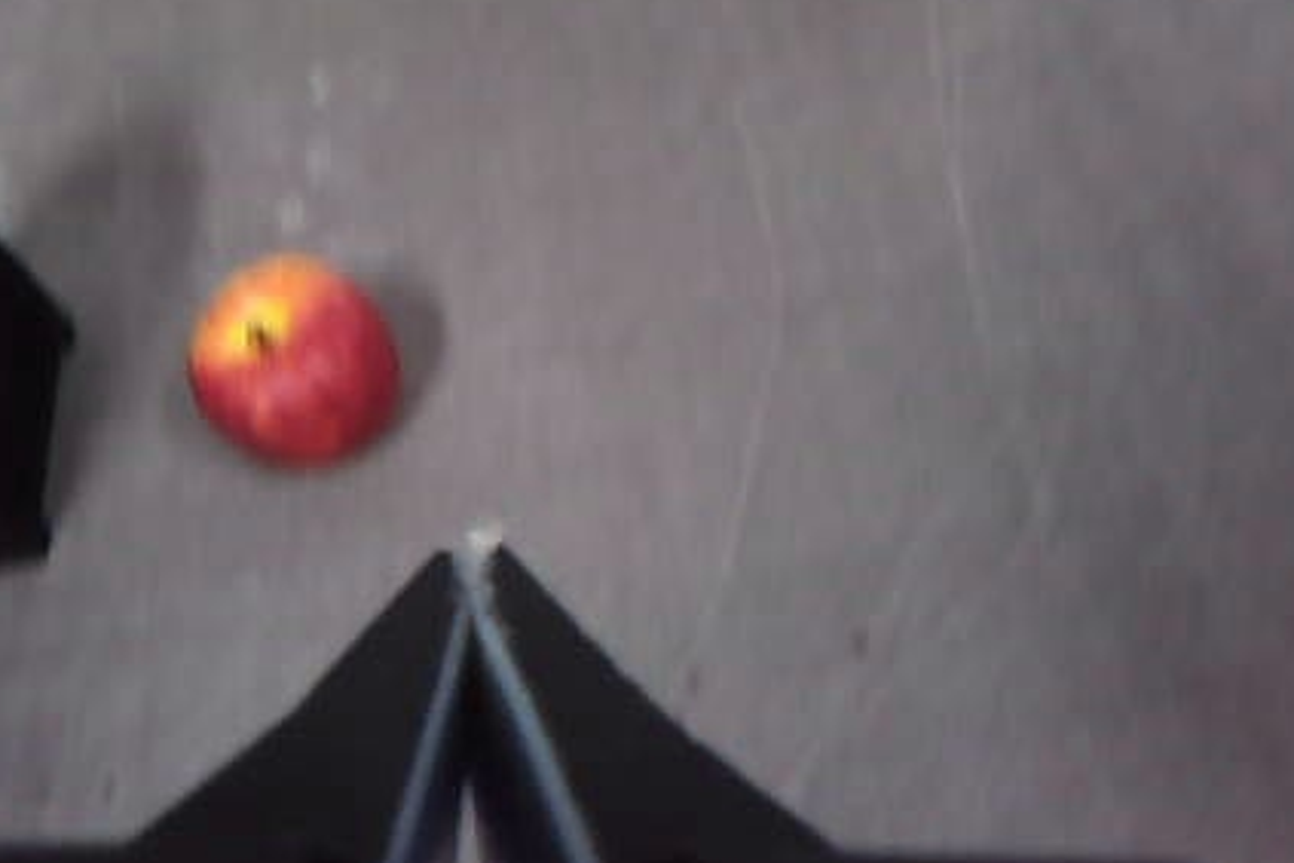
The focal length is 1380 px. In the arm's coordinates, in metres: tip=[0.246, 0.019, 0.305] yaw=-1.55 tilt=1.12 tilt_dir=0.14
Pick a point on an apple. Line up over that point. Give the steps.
Apple: at (292, 359)
Where the gripper would land: below the image
Offset right in the image ~ -0.122 m
Offset up in the image ~ 0.241 m
Image right, in the arm's axes = (cos(yaw), sin(yaw)) = (cos(-1.55), sin(-1.55)) = (0.021, -1.000)
Image up, in the arm's axes = (-sin(yaw), cos(yaw)) = (1.000, 0.021)
Move = offset right * image right + offset up * image up = -0.122 * (0.021, -1.000) + 0.241 * (1.000, 0.021) = (0.238, 0.127) m
Goal = tip + move = (0.246, 0.019) + (0.238, 0.127) = (0.484, 0.146) m
Length of the move = sqrt(0.238**2 + 0.127**2) = 0.270 m
Already lined up (within 0.02 m)? 0.270 >= 0.02, so no
